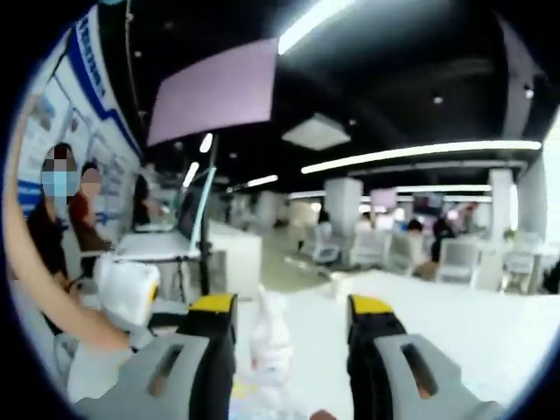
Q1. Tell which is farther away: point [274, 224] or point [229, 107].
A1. Point [274, 224].

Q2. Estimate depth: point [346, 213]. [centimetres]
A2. Roughly 439.2 cm.

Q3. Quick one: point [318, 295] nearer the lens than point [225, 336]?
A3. No.

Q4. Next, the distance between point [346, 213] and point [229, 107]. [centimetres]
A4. Roughly 423.5 cm.

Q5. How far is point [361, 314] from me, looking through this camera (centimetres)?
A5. Roughly 7.9 cm.

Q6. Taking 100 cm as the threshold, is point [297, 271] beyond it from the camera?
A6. Yes.

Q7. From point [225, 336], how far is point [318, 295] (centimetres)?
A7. Roughly 60.4 cm.

